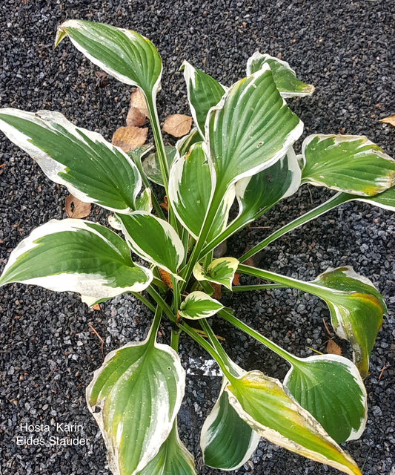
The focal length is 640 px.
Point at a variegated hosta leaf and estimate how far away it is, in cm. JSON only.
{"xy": [249, 129], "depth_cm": 68.4}
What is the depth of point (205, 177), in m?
0.734
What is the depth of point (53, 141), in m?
0.687
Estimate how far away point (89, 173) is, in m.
0.704
